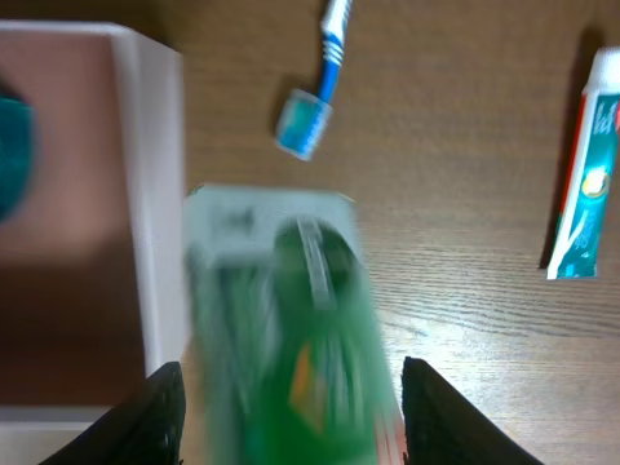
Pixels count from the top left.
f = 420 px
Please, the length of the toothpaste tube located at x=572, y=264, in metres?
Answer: 0.145 metres
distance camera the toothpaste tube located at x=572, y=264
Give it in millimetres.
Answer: 283 millimetres
